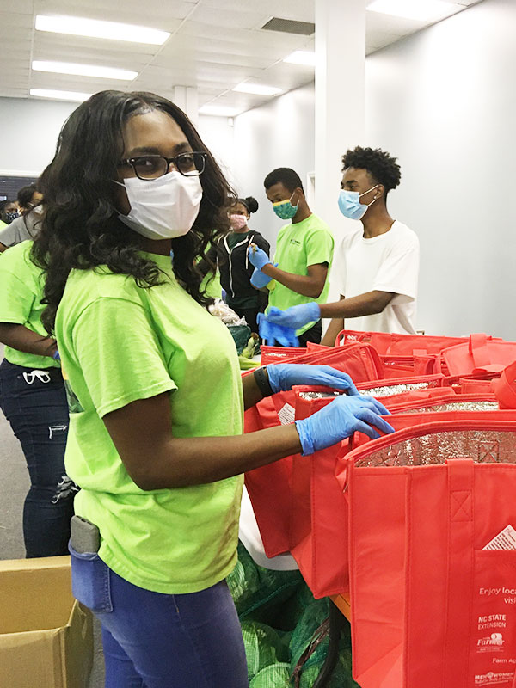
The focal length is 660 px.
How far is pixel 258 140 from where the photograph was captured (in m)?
10.1

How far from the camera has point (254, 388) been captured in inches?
54.8

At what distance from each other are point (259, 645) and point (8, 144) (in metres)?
9.91

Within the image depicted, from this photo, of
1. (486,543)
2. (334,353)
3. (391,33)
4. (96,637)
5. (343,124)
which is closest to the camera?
(486,543)

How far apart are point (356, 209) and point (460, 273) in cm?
323

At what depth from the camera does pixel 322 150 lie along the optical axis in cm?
480

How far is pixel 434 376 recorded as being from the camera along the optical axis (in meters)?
1.39

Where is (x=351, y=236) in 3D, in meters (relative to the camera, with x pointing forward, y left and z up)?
(2.67, -0.38, 0.44)

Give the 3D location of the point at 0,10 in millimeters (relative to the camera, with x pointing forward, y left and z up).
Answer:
(5566, 2186, 2829)

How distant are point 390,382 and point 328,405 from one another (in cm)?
33

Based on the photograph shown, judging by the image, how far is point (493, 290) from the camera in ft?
17.2

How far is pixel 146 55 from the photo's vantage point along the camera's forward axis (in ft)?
23.0

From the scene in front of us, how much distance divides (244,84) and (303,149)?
3.67 feet

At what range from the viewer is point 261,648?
1700mm

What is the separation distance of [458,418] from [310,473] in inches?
10.8

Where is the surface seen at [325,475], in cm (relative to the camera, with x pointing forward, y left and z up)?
(109, -11, -22)

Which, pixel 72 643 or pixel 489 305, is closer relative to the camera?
pixel 72 643

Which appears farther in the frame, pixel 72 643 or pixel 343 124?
pixel 343 124

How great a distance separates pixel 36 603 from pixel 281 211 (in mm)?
2164

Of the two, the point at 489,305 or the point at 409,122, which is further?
the point at 409,122

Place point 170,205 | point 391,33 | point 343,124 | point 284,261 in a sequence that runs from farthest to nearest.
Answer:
point 391,33 > point 343,124 > point 284,261 > point 170,205

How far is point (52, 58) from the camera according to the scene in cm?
723

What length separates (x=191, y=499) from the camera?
3.27 ft
